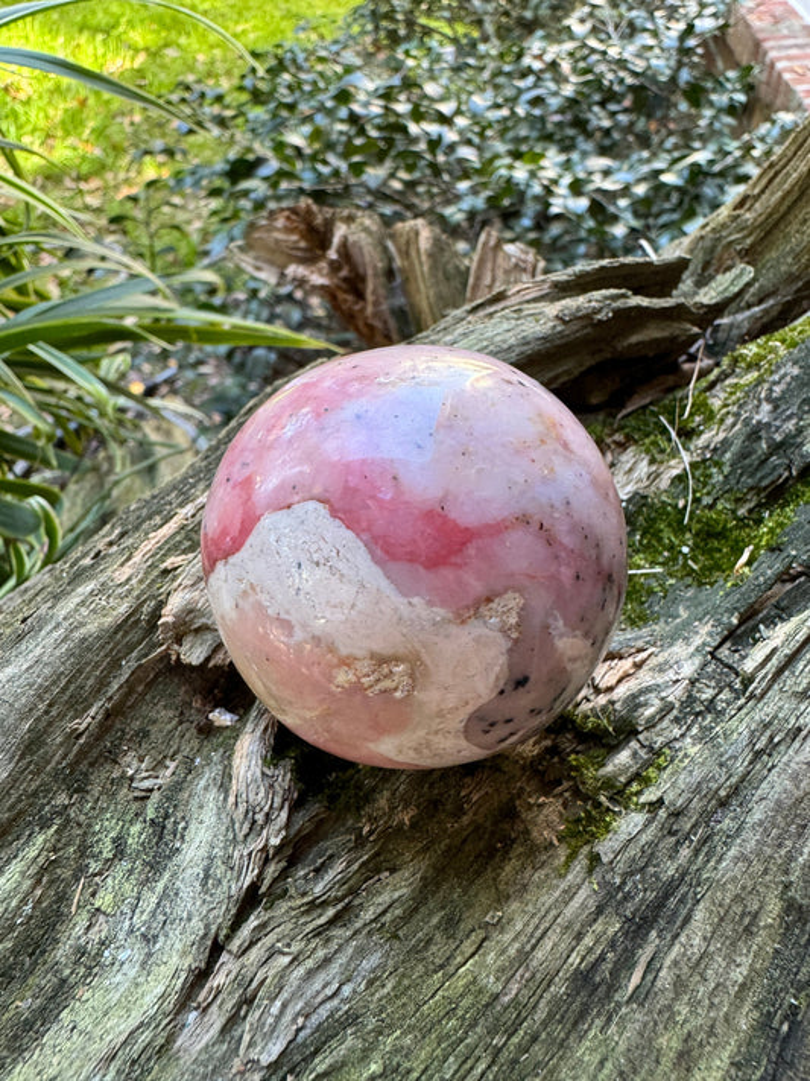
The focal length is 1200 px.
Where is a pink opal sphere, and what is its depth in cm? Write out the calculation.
Location: (415, 555)
Opposite edges: (281, 391), (549, 719)
Span in pixels = √((549 − 281)² + (719 − 391)²) = 424 px
True span ≈ 5.4 cm
Depth = focal length × true span ÷ span in pixels = 1200 × 5.4 ÷ 424 = 15.3 cm
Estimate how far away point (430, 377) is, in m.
0.158
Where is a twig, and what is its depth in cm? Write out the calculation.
Location: (683, 459)
Opposite edges: (660, 414), (687, 522)
Span in pixels = √((687 − 660)² + (522 − 414)²) = 111 px
True span ≈ 2.0 cm
Depth = focal length × true span ÷ span in pixels = 1200 × 2.0 ÷ 111 = 21.6 cm
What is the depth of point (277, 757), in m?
0.178
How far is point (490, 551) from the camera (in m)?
0.149
